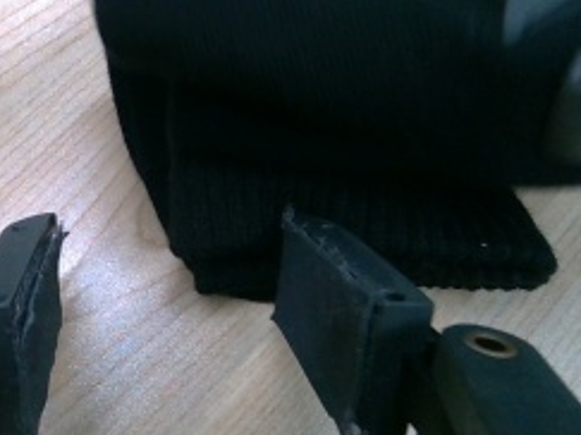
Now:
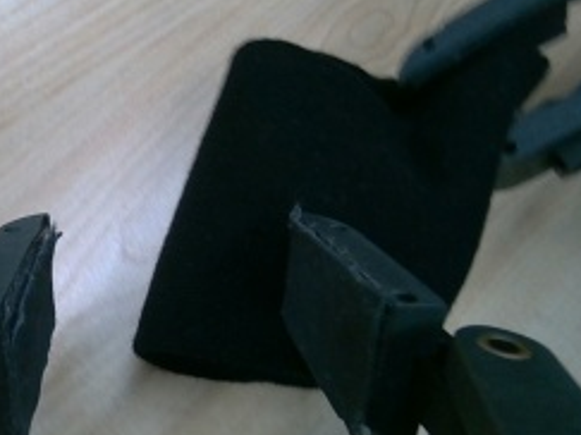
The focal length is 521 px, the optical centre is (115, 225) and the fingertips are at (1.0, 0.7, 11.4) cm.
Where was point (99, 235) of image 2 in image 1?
[110, 214]
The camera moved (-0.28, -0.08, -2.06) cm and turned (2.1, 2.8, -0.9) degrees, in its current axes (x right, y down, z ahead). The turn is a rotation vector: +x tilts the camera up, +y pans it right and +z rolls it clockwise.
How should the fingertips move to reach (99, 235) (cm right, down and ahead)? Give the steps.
In image 1: (110, 214)
Lens distortion: small
Without the rotation = (110, 214) rotated by (-2.1, -2.8, 0.9) degrees = (85, 233)
Shift in x = 85 − 99 = -14 px
Pixels from centre = 85 − 115 = -30 px
Depth = (focal length × move right − pixels from centre × move ahead) / shift = (521 × (-0.28) − (-30) × (-2.06)) / (-14) = (-145.88 − 61.8) / (-14) = -207.68 / (-14) = 14.8 cm
Right of the camera = (x − centre x) × depth / focal length = (99 − 115) × 14.8 / 521 = -0.5 cm
Down from the camera = (y − centre y) × depth / focal length = (235 − 225) × 14.8 / 521 = 0.3 cm
From the fingertips = (right, down, depth) − fingertips = (-0.5, 0.3, 14.8) − (1.0, 0.7, 11.4) = (-1.5, -0.4, 3.4) cm
Between the fingers? no
